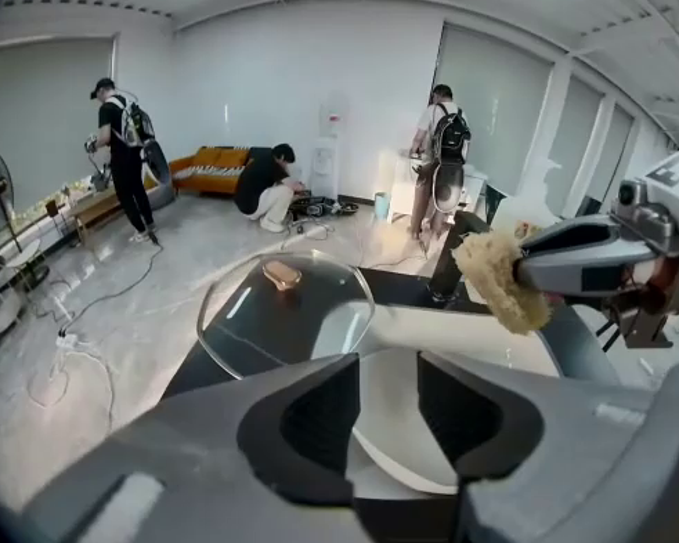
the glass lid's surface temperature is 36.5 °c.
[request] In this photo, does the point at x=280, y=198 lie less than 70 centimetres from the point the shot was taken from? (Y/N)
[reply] N
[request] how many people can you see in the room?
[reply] there are three people in the room.
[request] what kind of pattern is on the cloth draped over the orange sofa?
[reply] light and dark stripes
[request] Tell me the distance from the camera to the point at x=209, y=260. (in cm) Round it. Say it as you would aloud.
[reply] One hundred sixty centimetres
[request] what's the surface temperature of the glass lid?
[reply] the glass lid's surface is at 36.5 °c.
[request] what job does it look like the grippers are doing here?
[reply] it looks like they're cleaning some cookware with a sponge.
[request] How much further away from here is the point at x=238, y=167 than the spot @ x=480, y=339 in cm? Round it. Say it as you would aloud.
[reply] Two hundred one centimetres
